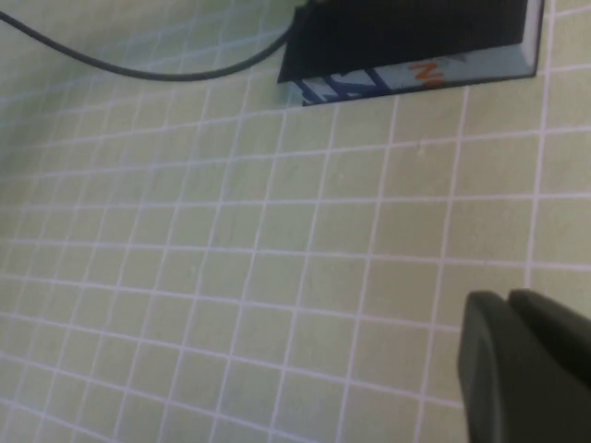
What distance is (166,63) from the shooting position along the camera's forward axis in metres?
0.547

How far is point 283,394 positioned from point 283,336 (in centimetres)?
3.8

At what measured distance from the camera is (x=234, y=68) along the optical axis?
0.490 metres

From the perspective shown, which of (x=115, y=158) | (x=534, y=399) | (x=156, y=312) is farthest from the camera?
(x=115, y=158)

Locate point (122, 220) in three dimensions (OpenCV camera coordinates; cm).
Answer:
(-15.1, -0.7, 51.0)

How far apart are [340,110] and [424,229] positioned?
0.119m

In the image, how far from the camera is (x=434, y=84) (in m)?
0.371

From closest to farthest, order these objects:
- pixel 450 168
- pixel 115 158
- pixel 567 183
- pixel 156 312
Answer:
1. pixel 567 183
2. pixel 450 168
3. pixel 156 312
4. pixel 115 158

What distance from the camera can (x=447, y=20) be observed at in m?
0.341

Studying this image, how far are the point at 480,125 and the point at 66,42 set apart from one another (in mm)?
517

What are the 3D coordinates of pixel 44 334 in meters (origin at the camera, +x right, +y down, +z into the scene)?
(-0.226, 0.099, 0.522)

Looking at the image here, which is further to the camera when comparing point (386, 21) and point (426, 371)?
point (386, 21)

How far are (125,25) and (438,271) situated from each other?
1.489 ft

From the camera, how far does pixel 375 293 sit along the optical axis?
35.3cm

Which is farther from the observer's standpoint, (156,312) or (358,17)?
(156,312)

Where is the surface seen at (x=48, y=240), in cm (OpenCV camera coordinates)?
(-24.1, 1.2, 56.4)

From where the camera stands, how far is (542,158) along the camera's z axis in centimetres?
32.2

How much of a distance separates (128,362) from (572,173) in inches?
13.70

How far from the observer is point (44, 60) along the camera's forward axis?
683 mm

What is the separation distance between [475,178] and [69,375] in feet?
1.219

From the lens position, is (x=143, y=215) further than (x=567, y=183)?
Yes

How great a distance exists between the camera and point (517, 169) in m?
0.328

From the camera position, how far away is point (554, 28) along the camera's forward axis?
342 mm
